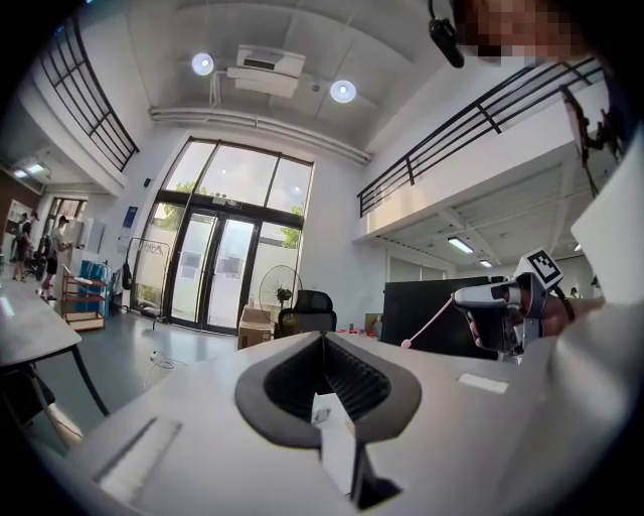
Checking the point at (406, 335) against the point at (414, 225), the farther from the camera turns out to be the point at (414, 225).
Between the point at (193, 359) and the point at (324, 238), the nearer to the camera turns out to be the point at (193, 359).
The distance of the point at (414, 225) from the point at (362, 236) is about 1.14 metres.
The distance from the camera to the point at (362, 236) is 3.21 metres.
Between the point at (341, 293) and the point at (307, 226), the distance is 1.67 metres.
